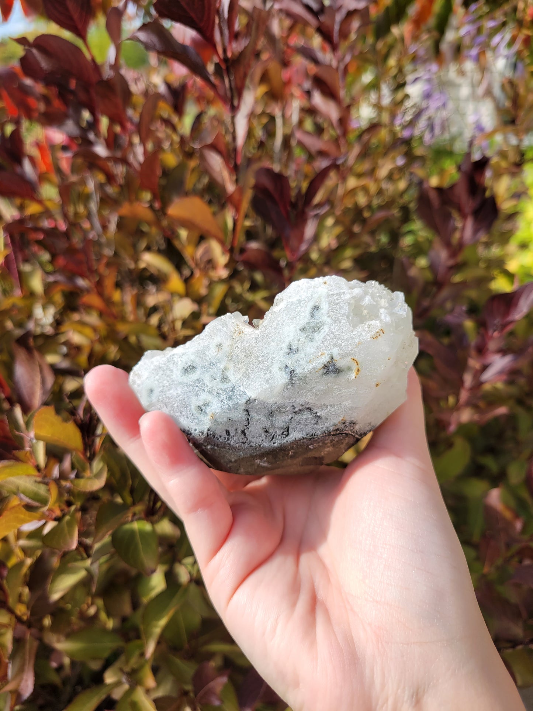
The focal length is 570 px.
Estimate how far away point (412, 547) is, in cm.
31.9
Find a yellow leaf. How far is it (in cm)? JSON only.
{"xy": [195, 216], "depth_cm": 35.9}
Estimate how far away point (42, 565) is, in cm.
35.4
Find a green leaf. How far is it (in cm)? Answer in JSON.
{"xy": [159, 615], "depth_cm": 34.9}
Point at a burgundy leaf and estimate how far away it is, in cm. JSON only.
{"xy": [249, 49], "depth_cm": 33.3}
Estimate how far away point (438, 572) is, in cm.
31.5
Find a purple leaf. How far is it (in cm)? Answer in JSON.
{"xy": [172, 49], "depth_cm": 32.2}
